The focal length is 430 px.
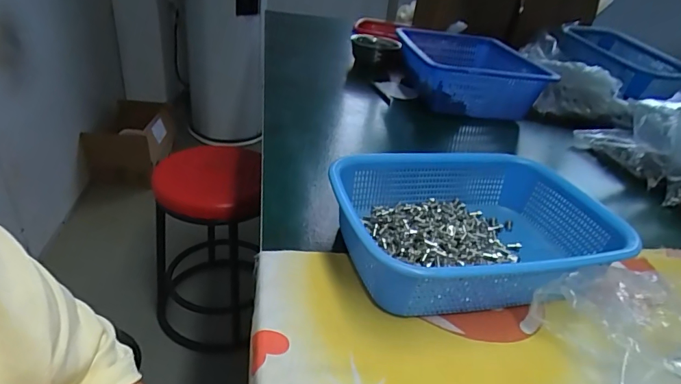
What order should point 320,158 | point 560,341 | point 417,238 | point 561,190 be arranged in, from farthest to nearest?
1. point 320,158
2. point 561,190
3. point 417,238
4. point 560,341

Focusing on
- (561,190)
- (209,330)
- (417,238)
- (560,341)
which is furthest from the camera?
(209,330)

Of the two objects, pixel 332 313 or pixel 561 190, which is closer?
pixel 332 313

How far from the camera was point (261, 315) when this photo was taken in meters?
0.37

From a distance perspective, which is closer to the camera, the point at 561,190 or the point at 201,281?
the point at 561,190

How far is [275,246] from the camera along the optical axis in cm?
45.1

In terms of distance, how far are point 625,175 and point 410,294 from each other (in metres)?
0.55

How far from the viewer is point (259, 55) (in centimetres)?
194.4

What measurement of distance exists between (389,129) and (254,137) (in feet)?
5.10

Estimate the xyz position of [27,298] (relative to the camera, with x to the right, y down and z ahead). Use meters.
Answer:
(-0.161, 0.055, 0.222)

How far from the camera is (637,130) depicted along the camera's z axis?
0.71m

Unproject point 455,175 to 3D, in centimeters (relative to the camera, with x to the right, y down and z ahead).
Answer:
(14.3, -2.0, 53.6)

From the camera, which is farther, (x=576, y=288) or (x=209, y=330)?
(x=209, y=330)

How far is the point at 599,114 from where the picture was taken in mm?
875

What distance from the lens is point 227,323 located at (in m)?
1.20

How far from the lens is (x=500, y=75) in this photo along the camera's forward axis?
771 millimetres

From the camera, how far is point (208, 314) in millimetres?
1208

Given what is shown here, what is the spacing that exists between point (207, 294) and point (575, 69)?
1.32m

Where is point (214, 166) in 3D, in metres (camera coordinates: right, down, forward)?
(-0.317, -0.063, 1.089)

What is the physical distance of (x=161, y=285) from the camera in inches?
48.01

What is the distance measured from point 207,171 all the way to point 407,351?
2.778ft

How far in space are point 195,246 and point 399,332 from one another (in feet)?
3.87

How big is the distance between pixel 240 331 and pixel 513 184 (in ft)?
2.93
